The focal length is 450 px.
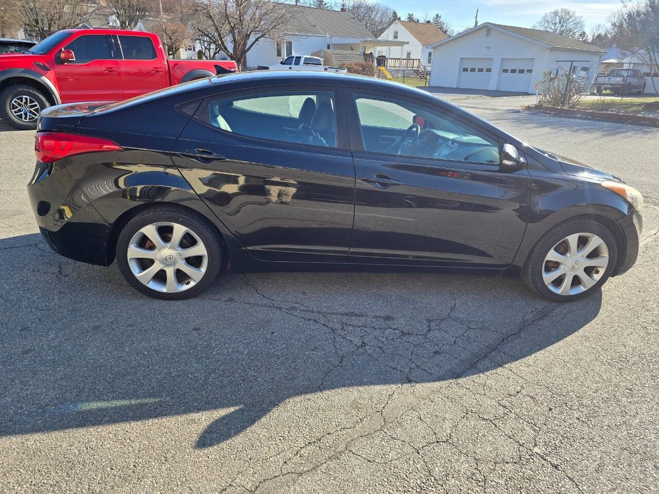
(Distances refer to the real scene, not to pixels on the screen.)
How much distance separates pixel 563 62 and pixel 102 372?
1316 inches

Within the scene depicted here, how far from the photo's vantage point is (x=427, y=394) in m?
2.62

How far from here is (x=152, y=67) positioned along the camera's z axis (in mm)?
10031

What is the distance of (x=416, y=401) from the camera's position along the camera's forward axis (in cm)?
256

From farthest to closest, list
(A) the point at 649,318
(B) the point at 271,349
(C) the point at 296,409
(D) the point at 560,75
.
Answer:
1. (D) the point at 560,75
2. (A) the point at 649,318
3. (B) the point at 271,349
4. (C) the point at 296,409

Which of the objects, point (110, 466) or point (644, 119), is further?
point (644, 119)

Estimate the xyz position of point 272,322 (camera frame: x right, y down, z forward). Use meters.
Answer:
(-0.41, 0.54, 3.24)

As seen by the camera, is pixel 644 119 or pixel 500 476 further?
pixel 644 119

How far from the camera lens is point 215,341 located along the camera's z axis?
2998 millimetres

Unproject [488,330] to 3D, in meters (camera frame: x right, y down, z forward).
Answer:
(1.16, 0.61, 3.30)

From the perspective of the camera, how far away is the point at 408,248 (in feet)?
11.4

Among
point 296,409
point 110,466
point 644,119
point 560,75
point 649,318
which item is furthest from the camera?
point 560,75

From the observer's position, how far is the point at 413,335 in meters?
3.17

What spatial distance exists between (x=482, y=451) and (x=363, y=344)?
1.02m

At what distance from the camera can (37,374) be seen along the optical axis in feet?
8.54

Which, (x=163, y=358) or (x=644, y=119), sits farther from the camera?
(x=644, y=119)

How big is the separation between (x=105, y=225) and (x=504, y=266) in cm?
303

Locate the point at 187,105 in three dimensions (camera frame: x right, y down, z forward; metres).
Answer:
(-1.01, -1.01, 3.24)

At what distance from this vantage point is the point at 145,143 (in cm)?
314

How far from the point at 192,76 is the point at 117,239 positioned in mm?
8410

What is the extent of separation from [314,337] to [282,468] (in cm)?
107

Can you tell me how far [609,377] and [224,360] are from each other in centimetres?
241

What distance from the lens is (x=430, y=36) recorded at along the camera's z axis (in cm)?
6369
